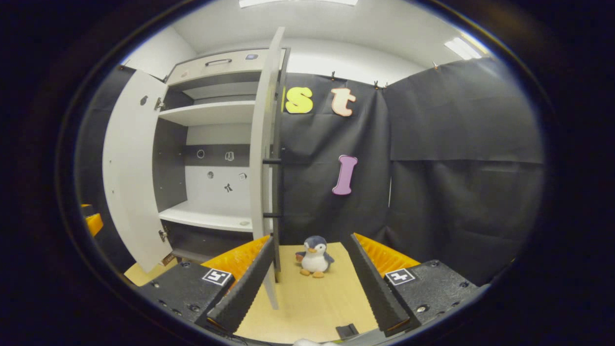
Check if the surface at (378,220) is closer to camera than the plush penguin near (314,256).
no
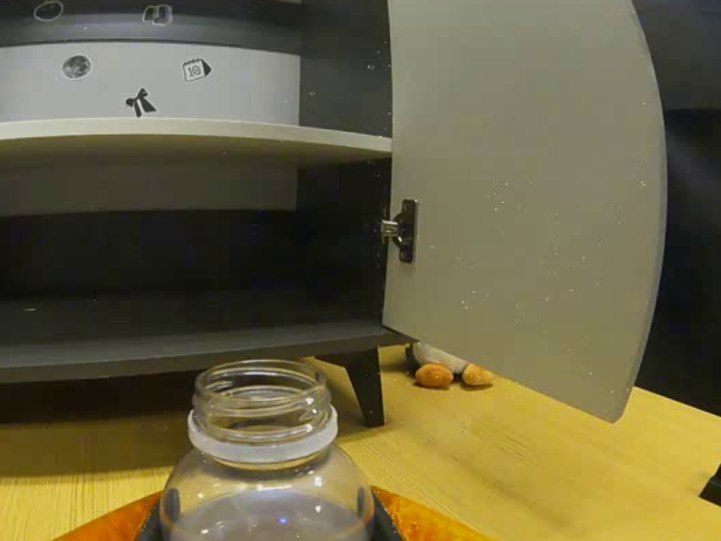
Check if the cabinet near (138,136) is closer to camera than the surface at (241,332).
yes
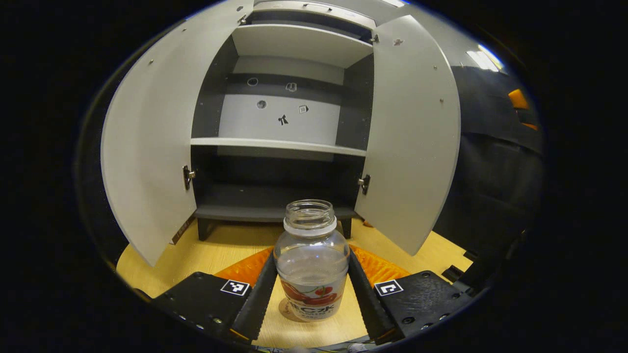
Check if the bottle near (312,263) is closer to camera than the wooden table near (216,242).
yes
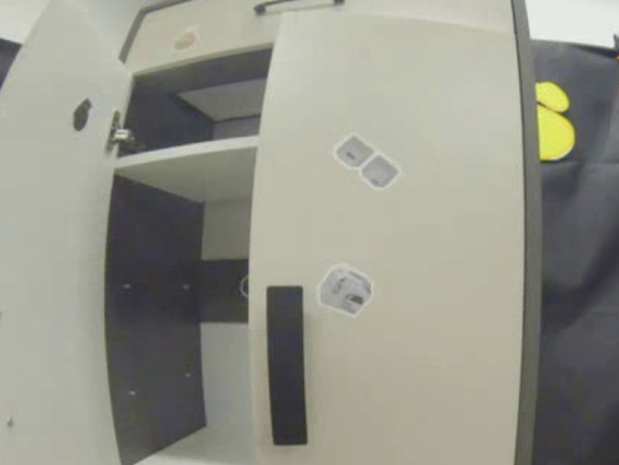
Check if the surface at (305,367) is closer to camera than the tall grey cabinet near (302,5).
yes
